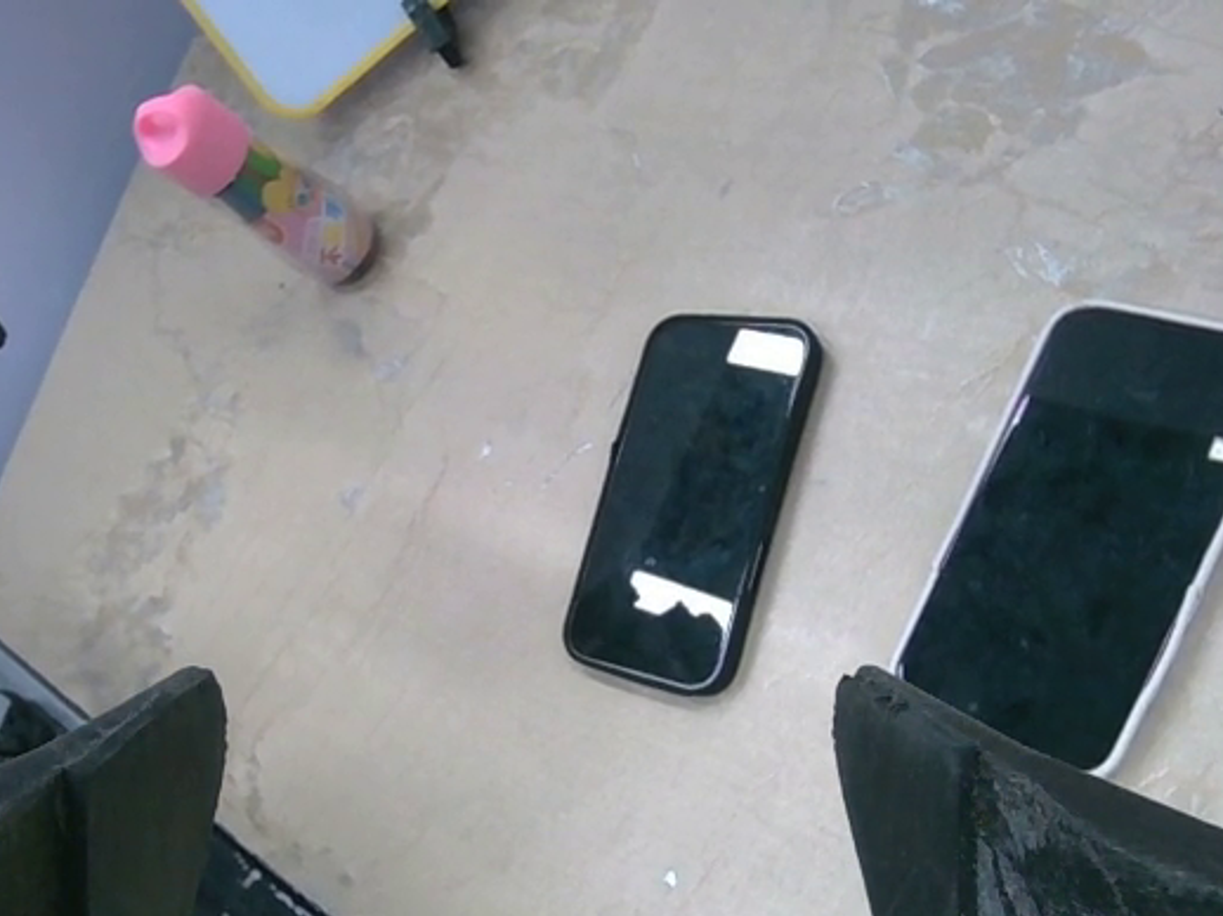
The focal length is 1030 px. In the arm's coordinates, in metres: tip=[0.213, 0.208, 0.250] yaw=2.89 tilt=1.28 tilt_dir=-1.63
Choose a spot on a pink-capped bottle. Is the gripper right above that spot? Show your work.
Pink-capped bottle: at (253, 178)
Spot straight below the gripper: (933, 818)
Offset right in the picture ≈ -0.251 m
Offset up in the picture ≈ 0.305 m
Picture right, in the arm's axes = (cos(yaw), sin(yaw)) = (cos(2.89), sin(2.89)) = (-0.969, 0.249)
Picture up, in the arm's axes = (-sin(yaw), cos(yaw)) = (-0.249, -0.969)
Move = offset right × picture right + offset up × picture up = -0.251 × (-0.969, 0.249) + 0.305 × (-0.249, -0.969) = (0.167, -0.358) m
Goal = tip + move = (0.213, 0.208) + (0.167, -0.358) = (0.380, -0.150) m
Distance to move = √(0.167² + (-0.358)²) = 0.395 m
Lined up (within 0.02 m)? 0.395 ≥ 0.02, so no
